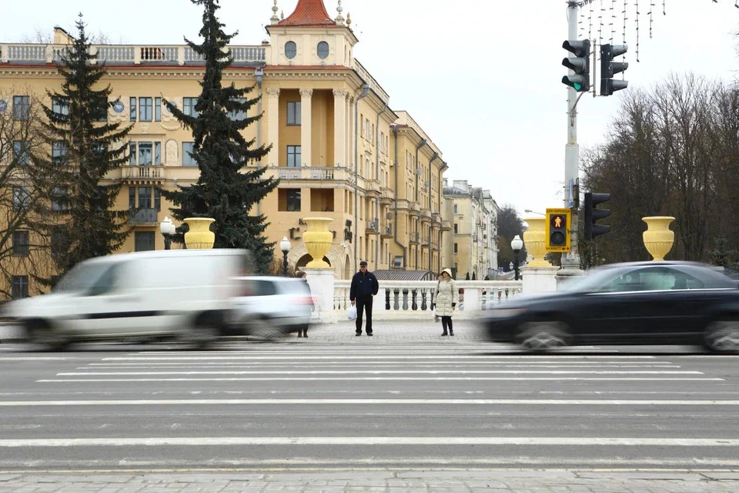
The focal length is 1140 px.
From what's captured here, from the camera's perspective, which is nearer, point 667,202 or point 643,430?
point 643,430

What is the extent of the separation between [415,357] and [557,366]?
2869 mm

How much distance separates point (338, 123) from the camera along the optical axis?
7656 cm

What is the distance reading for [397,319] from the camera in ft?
111

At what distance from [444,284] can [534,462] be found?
1890 centimetres

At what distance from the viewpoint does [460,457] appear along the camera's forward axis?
346 inches

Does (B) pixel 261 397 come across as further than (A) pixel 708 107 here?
No

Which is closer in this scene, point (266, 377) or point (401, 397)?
point (401, 397)

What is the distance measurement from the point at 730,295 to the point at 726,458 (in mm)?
10767

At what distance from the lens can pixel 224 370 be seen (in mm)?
16094

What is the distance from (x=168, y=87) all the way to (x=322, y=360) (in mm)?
62075

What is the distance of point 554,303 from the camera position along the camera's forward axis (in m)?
19.2

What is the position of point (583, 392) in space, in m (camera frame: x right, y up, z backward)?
(2.42, -1.65, -12.92)

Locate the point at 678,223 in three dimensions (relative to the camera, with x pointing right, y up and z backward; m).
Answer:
(19.34, 1.42, -71.50)

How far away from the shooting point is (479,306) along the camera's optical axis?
34.2 metres

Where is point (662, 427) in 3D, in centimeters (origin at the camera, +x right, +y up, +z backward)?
(265, -163, -1032)

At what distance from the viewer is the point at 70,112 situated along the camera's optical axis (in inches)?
2547

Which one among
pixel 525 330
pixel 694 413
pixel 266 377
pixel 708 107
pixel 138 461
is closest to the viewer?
pixel 138 461

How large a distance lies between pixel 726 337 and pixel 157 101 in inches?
2502

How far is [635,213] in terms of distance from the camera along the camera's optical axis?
71438 mm

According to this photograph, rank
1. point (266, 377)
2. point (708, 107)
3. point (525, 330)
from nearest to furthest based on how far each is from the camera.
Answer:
point (266, 377), point (525, 330), point (708, 107)

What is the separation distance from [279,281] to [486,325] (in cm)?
591

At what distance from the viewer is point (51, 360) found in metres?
18.6
